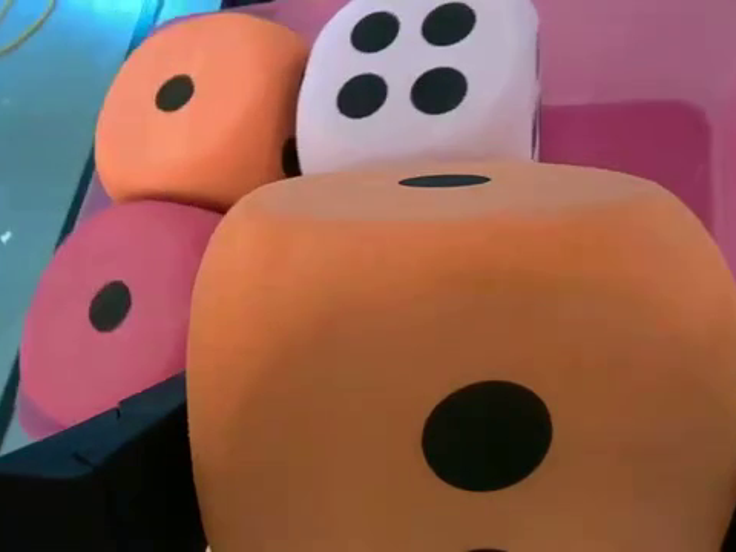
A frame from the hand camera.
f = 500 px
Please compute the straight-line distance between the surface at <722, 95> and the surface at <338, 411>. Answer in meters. 0.226
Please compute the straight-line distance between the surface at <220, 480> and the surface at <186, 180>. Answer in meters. 0.127
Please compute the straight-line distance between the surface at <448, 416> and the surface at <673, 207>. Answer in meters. 0.043
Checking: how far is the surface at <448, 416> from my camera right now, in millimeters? 63
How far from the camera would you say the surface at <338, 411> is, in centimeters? 6.4
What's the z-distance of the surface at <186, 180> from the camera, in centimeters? 17.2
